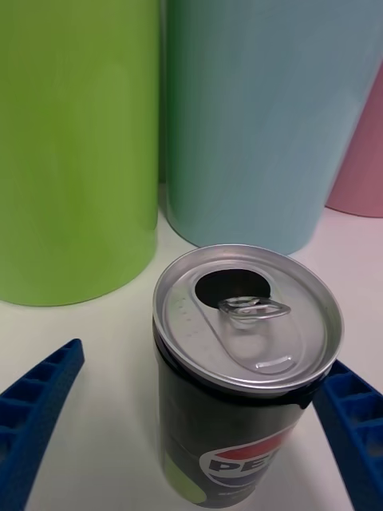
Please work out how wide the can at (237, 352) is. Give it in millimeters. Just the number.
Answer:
46
